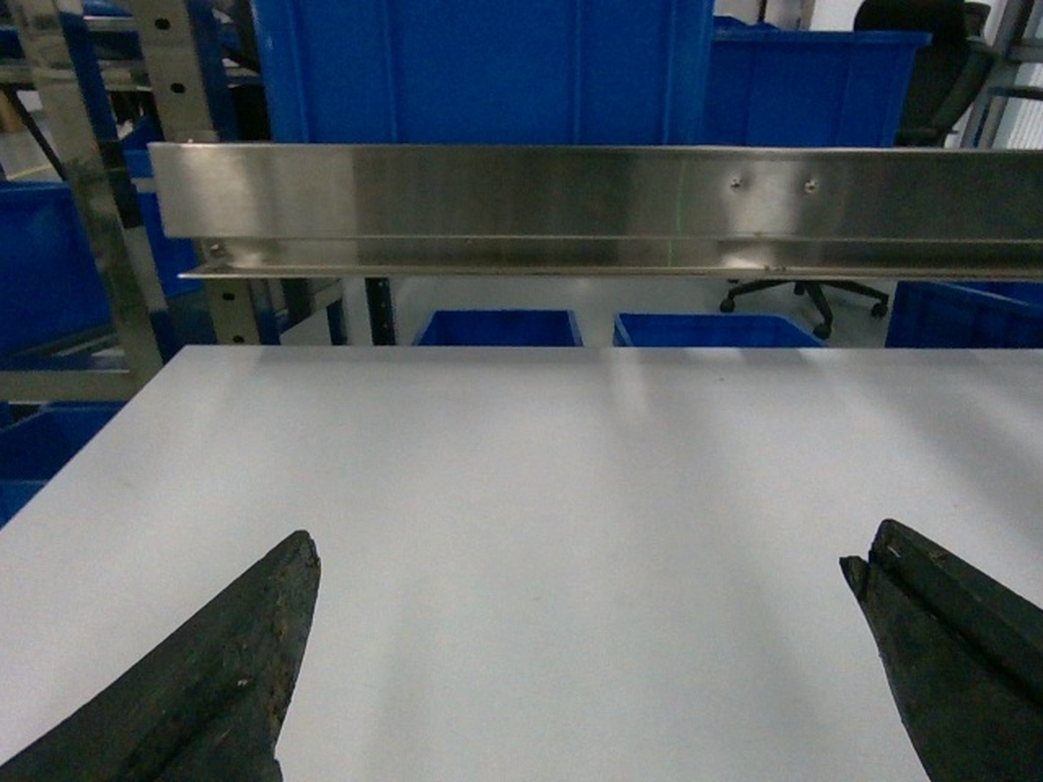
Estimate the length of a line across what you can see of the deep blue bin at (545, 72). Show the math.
Physical size ≈ 32.2 cm
Opposite edges: (263, 72), (704, 72)
Size in the image = 704 - 263 = 441 px
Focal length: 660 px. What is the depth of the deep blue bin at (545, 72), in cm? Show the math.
Distance = focal length · physical size / size in the image = 660 · 32.2 / 441 = 48.2 cm
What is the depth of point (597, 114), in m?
0.484
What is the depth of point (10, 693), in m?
0.296
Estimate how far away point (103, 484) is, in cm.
42.6
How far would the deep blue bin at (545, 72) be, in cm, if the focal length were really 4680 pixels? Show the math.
Distance = focal length · physical size / size in the image = 4680 · 32.2 / 441 = 341.7 cm
